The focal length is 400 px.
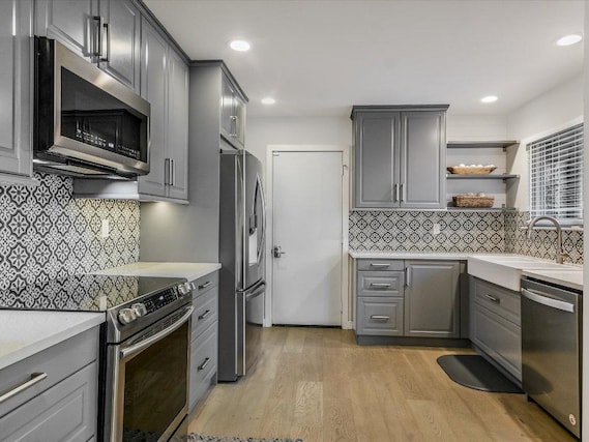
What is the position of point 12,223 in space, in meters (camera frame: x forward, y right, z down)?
(1.82, -1.29, 0.01)

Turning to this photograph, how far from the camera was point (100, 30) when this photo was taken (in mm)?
1864

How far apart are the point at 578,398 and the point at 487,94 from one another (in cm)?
269

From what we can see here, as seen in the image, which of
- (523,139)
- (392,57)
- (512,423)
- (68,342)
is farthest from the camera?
(523,139)

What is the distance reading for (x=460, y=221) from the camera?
14.5 feet

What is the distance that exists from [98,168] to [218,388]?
182 centimetres

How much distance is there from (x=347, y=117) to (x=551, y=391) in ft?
10.6

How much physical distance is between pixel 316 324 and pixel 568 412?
2672 mm

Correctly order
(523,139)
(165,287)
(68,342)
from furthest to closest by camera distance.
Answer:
(523,139), (165,287), (68,342)

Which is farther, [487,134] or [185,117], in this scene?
[487,134]

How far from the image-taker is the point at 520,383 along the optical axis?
2.81 meters

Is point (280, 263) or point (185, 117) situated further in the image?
point (280, 263)

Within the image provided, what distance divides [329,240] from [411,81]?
6.28ft

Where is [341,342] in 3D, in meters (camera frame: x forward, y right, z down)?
(4.02, 0.48, 1.23)

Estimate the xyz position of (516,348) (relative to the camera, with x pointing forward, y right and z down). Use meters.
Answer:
(2.85, 1.61, 0.92)

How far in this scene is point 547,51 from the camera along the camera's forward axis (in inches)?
108

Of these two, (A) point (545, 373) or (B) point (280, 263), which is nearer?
(A) point (545, 373)

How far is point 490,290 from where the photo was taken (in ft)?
10.9

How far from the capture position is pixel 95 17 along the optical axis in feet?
6.04

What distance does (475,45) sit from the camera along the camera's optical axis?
2.68m

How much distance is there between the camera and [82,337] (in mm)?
1383

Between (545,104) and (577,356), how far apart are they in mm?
2484

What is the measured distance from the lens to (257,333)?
332 centimetres
